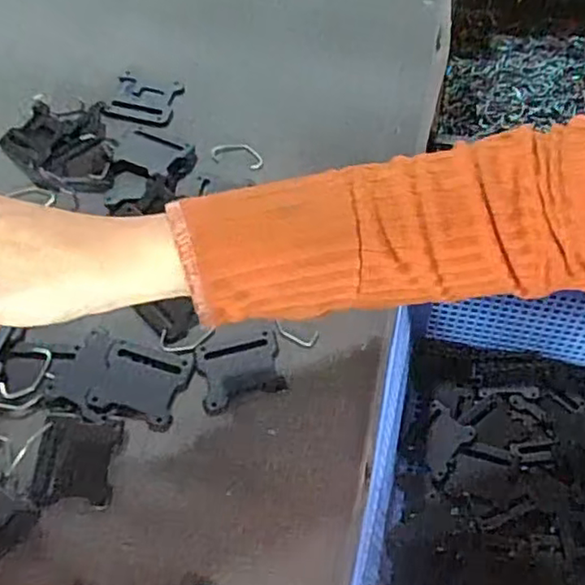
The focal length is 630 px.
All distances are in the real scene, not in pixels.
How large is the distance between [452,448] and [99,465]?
10.07 inches

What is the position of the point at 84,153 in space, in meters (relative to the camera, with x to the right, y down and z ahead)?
(-0.143, -0.097, 0.465)

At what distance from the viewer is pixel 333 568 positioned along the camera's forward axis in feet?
1.140

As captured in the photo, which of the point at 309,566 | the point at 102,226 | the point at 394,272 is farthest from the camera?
the point at 309,566

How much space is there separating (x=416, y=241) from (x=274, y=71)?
313 mm

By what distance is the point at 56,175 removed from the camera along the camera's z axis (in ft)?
1.543

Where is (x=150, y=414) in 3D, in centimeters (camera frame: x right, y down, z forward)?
(-8.2, 7.2, 38.6)

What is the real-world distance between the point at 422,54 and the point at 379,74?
4.1cm

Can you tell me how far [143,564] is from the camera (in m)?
0.350

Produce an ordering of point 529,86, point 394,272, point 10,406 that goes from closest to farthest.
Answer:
1. point 394,272
2. point 10,406
3. point 529,86

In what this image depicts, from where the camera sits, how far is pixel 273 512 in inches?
14.17

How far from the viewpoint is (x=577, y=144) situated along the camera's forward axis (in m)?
0.283

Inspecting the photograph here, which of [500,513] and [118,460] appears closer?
[118,460]

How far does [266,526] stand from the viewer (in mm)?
357

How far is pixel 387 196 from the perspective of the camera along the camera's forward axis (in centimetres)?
29.9

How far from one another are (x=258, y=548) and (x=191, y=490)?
5.0 cm

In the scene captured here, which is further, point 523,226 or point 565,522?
point 565,522

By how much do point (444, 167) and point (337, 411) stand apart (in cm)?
16.3

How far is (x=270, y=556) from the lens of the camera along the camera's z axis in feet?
1.150

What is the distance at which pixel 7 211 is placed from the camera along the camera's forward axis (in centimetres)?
26.9

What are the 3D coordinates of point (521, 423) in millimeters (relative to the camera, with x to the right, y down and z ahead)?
(183, 105, 481)

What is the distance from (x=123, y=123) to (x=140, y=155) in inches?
1.76

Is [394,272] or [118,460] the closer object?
[394,272]
